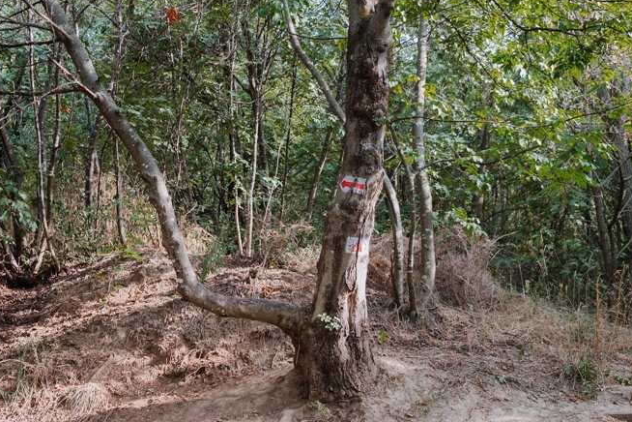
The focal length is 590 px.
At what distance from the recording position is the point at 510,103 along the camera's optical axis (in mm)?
7494

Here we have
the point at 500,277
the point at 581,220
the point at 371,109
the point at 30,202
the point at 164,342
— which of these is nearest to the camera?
the point at 371,109

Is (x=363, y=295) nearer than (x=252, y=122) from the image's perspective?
Yes

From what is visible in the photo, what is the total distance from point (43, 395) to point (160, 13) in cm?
529

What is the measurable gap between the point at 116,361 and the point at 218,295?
1.84 m

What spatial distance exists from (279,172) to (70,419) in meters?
6.48

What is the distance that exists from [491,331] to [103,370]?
4631 millimetres

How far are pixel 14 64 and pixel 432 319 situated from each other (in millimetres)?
7091

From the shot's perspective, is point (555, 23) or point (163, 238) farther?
point (555, 23)

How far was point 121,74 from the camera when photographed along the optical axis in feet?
30.4

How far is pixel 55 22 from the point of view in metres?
5.82

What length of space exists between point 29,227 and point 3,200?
552 mm

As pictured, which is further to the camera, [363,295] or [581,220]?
[581,220]

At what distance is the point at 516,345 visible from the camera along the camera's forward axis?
6.91 m

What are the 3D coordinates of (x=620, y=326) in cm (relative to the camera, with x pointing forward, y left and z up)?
(763, -397, -150)

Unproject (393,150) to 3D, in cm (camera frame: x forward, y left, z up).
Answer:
(735, -96, 74)

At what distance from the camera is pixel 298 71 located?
10.1 metres

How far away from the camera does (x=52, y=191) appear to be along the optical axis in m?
8.26

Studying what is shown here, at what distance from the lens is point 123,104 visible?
823cm

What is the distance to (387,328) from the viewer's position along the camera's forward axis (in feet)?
23.7

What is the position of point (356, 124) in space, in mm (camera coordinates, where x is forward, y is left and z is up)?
(5524, -373, 801)

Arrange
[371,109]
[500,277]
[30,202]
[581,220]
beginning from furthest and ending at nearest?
[581,220]
[500,277]
[30,202]
[371,109]

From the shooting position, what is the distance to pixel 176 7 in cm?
801
